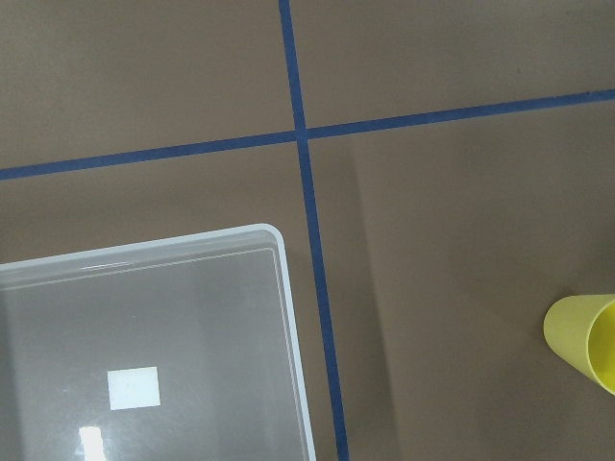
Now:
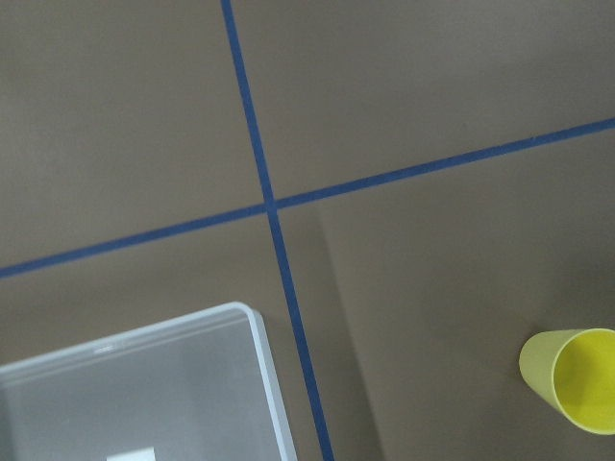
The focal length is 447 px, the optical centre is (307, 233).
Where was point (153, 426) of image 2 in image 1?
[158, 347]
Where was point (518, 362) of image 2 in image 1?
[542, 323]
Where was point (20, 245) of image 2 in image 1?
[32, 146]
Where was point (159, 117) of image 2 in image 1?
[191, 24]
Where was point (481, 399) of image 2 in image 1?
[498, 356]
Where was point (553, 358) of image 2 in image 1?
[587, 318]
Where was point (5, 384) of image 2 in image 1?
[5, 288]
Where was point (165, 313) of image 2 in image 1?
[181, 234]
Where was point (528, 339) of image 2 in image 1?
[557, 301]
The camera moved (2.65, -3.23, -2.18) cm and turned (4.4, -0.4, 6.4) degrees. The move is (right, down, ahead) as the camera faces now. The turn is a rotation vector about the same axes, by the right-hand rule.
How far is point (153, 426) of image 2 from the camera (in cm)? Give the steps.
Match in image 1: (158, 347)
Lens distortion: small
Corrected for the turn = (158, 347) rotated by (-4.4, 0.4, -6.4) degrees = (174, 400)
Disparity in y = 400 - 426 = -26 px
Pixels from centre = 400 - 233 = 167 px
Depth = (focal length · move down - pixels from centre · move ahead) / disparity = (447 · (-3.23) - 167 · (-2.18)) / (-26) = (-1443.81 - (-364.06)) / (-26) = -1079.75 / (-26) = 41.5 cm
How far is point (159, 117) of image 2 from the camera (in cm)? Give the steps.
Match in image 1: (191, 24)
Lens distortion: small
Corrected for the turn = (191, 24) rotated by (-4.4, 0.4, -6.4) degrees = (178, 78)
Disparity in y = 78 - 117 = -39 px
Pixels from centre = 78 - 233 = -155 px
Depth = (focal length · move down - pixels from centre · move ahead) / disparity = (447 · (-3.23) - (-155) · (-2.18)) / (-39) = (-1443.81 - 337.9) / (-39) = -1781.71 / (-39) = 45.7 cm
